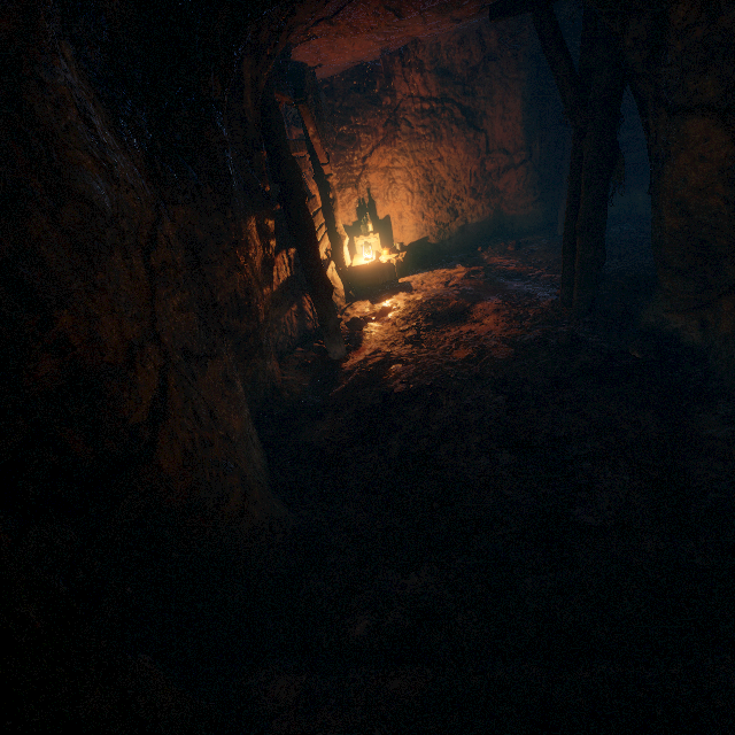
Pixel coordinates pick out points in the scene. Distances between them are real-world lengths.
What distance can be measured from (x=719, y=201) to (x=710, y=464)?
250cm

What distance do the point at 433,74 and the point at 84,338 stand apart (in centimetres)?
917

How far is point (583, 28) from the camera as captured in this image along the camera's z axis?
4.37 meters

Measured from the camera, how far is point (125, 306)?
2.53 meters

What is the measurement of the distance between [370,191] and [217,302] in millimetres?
7171

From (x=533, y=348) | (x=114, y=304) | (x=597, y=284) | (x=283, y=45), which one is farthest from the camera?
(x=597, y=284)

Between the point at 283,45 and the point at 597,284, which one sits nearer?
the point at 283,45

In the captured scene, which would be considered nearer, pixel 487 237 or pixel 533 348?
pixel 533 348

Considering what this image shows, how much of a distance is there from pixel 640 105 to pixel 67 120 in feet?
18.6

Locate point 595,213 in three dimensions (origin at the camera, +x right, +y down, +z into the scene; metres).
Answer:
(3.18, -2.15, 5.12)

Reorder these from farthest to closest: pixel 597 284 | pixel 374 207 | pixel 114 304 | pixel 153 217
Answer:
pixel 374 207 → pixel 597 284 → pixel 153 217 → pixel 114 304

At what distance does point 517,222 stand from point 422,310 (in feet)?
17.4

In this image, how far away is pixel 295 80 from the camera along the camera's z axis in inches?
273

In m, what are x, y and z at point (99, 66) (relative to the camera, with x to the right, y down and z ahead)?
(-1.89, -2.12, 2.59)

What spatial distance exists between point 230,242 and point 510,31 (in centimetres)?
736

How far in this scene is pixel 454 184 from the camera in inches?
378

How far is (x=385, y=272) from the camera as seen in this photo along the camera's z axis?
918 cm

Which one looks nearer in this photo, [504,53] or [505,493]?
[505,493]

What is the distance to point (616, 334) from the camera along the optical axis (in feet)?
17.8

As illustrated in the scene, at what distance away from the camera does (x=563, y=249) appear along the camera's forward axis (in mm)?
5766

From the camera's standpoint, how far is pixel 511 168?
940 cm

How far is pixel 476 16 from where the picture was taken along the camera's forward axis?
6.04m

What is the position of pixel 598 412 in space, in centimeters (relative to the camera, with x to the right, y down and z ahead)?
(258, 50, 409)
